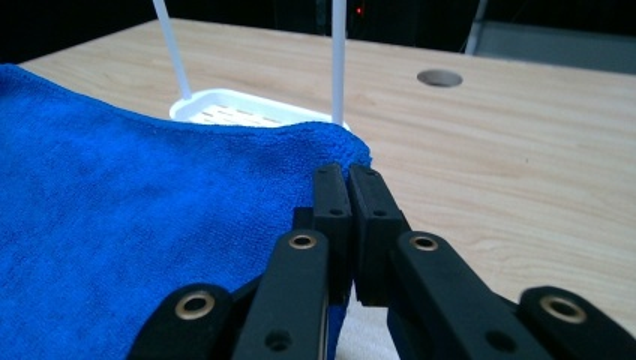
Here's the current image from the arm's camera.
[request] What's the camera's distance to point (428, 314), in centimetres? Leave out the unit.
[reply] 5.8
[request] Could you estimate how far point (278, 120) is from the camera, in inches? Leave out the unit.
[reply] 11.3
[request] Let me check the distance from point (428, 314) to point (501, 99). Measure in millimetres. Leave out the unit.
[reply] 333
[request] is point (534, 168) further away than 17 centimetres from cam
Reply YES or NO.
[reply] YES
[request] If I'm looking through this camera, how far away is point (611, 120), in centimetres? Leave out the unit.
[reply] 29.0
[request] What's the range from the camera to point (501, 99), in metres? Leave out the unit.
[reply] 0.326
